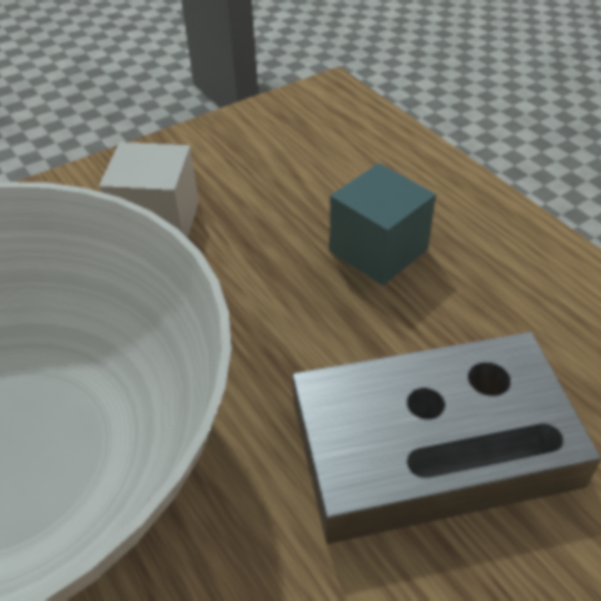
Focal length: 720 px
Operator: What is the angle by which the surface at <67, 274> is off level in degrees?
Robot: 55°
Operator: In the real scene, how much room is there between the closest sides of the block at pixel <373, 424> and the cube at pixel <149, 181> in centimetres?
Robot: 11 centimetres
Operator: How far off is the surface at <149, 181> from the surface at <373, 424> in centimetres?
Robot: 17 centimetres
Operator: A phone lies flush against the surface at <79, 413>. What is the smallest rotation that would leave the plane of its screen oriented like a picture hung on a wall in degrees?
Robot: 90°
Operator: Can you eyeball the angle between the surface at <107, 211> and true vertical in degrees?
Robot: 17°
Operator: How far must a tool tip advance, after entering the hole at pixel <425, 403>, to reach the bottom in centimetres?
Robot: 2 centimetres
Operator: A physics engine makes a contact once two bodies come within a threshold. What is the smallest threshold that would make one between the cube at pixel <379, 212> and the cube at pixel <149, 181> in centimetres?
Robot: 7 centimetres
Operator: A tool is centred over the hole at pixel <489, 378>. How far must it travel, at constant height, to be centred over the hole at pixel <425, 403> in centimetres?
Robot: 3 centimetres
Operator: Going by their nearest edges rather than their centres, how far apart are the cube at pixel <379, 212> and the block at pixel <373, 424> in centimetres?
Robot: 6 centimetres
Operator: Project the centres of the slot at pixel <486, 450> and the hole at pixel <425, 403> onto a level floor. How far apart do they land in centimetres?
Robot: 3 centimetres
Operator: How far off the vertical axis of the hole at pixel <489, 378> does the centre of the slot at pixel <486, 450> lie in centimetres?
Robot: 3 centimetres
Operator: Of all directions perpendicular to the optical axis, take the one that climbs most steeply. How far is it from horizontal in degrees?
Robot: 43°
